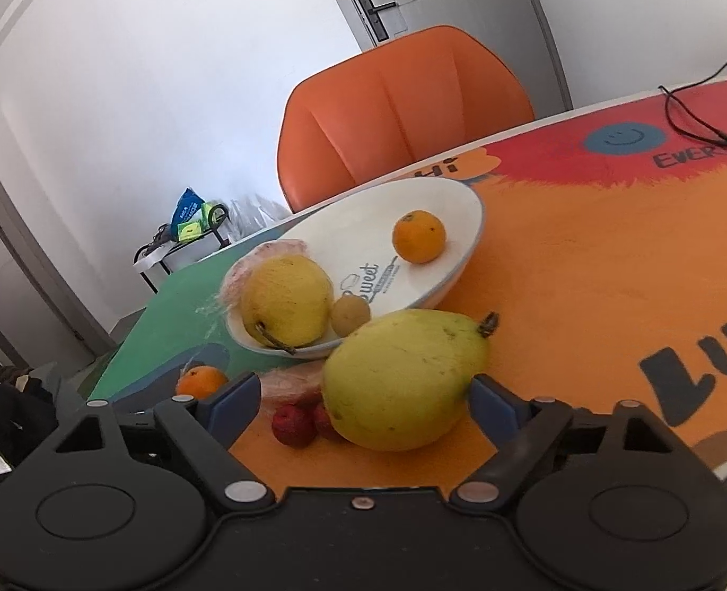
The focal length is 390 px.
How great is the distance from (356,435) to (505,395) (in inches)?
2.69

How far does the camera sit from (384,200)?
345 millimetres

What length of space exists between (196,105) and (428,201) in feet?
6.096

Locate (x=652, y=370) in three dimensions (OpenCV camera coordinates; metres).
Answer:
(0.135, 0.036, 0.146)

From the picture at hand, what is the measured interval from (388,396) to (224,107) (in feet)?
6.414

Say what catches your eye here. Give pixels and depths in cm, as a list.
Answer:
- yellow pear [285,298]: 22.9 cm
- big green pear [399,379]: 14.8 cm
- small brown fruit [350,311]: 24.2 cm

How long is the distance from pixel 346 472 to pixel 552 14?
6.205ft

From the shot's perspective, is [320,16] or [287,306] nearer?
[287,306]

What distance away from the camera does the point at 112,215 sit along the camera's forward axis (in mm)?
2059

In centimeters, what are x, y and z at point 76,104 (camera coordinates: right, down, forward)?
(-166.1, -108.5, 162.5)

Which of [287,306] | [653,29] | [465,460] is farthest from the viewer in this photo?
[653,29]

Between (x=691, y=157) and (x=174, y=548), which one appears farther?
(x=691, y=157)

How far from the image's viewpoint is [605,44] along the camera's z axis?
100.0 centimetres

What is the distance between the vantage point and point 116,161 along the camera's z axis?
185.3 centimetres

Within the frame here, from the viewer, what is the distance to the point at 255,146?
1824mm

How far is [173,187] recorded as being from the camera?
195.4 cm

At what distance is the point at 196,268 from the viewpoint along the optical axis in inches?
21.44

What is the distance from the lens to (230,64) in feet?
5.161
